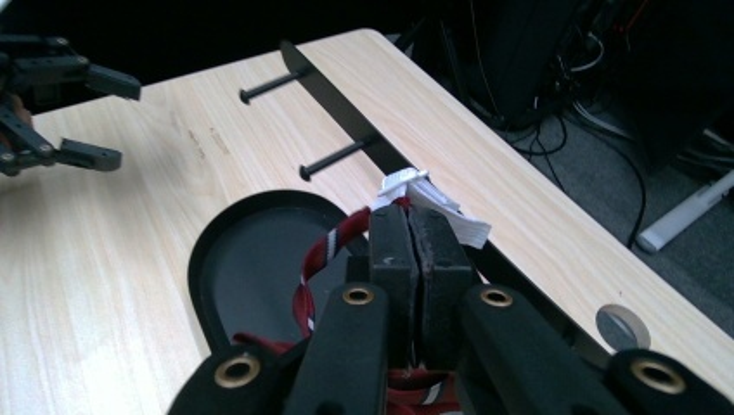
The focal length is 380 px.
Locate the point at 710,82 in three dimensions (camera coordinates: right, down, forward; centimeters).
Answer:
(99.8, -36.3, 108.6)

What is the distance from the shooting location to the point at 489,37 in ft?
4.475

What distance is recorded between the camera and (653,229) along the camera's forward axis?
1.242 metres

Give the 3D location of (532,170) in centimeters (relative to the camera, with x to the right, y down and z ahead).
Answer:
(20.4, -4.5, 46.1)

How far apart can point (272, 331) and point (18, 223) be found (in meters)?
0.279

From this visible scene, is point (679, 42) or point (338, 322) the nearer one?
point (338, 322)

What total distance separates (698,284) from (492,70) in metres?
0.983

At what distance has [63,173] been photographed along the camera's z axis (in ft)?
1.326

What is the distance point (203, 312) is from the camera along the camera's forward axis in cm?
31.8

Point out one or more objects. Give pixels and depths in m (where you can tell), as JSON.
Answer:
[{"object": "black rack bar", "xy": [347, 108], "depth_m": 0.205}, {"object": "white paper tag", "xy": [433, 203]}, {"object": "red cord", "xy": [319, 260]}]

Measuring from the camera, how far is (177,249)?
1.187 feet

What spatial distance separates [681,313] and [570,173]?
1.211 metres

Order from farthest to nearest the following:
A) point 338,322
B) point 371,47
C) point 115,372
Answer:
point 371,47
point 115,372
point 338,322

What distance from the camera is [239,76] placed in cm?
52.8

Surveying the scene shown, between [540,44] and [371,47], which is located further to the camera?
[540,44]

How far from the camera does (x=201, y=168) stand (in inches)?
16.71

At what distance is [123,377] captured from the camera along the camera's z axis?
29.3 cm

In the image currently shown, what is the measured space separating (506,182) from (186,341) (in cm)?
37.1
